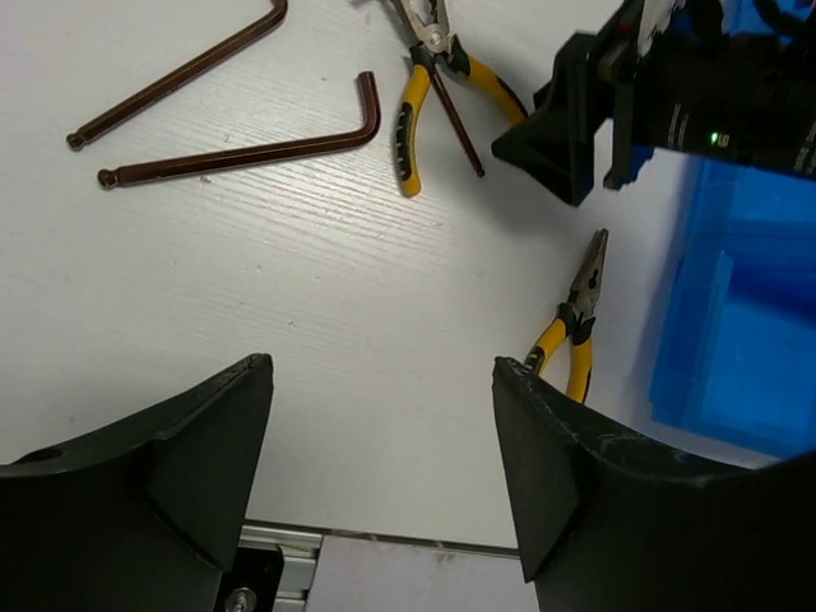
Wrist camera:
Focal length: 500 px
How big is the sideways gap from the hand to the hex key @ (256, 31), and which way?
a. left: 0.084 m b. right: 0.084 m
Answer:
a
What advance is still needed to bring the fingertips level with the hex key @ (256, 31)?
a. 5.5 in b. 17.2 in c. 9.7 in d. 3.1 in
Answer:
c
